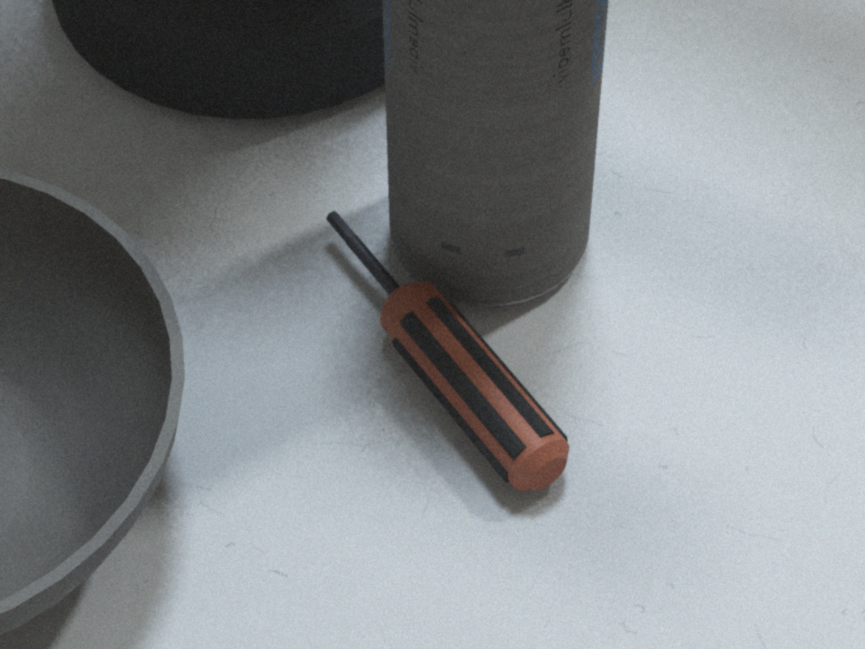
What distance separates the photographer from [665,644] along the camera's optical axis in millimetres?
514

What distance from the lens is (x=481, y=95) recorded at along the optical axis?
1.659ft

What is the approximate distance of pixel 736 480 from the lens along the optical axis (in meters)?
0.541

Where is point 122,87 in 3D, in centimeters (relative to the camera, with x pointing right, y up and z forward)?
(-8.7, 6.6, 61.5)

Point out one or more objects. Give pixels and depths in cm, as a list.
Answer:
- screwdriver (467, 377): 54.0 cm

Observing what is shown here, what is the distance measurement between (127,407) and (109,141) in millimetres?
104

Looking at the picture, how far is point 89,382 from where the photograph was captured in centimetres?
54.6

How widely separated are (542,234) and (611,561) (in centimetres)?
8.4

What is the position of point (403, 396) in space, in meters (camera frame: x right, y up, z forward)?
(-0.007, -0.018, 0.557)

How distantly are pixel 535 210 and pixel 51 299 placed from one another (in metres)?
0.124

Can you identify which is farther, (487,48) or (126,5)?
(126,5)

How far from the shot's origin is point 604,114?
61.5cm

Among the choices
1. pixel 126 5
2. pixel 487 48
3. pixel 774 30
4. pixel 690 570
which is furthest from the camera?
pixel 774 30

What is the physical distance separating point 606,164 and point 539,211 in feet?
0.218

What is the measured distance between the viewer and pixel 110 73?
61.5 cm

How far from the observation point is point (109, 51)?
1.990 ft

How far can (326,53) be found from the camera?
594 millimetres
